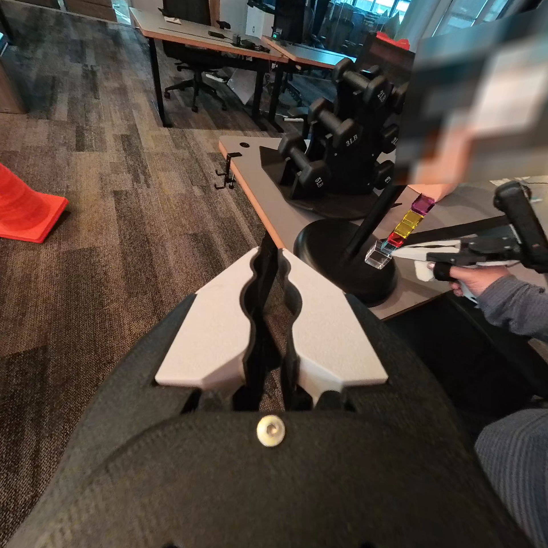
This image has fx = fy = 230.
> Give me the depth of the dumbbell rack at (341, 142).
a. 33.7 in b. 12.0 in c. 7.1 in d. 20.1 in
d. 20.1 in
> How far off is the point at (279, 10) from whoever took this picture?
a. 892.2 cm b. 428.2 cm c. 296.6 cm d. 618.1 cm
c. 296.6 cm
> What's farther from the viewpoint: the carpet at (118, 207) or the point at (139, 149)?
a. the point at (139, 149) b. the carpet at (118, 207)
a. the point at (139, 149)
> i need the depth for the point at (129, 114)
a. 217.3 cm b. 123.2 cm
a. 217.3 cm
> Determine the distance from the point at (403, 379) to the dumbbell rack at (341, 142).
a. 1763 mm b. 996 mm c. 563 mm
c. 563 mm
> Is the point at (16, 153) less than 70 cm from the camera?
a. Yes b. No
b. No
